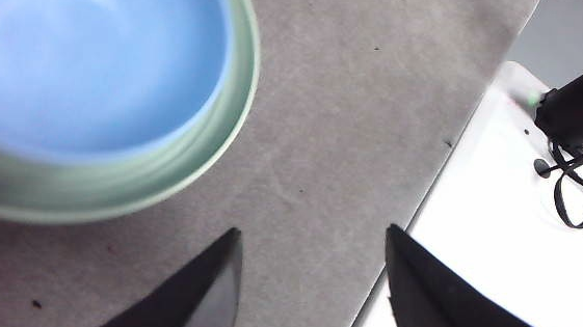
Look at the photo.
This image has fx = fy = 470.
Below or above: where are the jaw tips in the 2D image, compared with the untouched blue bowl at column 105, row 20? below
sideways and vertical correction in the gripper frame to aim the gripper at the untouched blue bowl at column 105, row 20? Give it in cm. 11.9 cm left; 3.4 cm up
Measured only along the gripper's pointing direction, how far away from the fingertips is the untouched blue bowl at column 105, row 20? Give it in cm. 16.7 cm
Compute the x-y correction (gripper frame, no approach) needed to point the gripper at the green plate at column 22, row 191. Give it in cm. 14.2 cm left; 3.8 cm down
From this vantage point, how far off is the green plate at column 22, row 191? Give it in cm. 22.9 cm
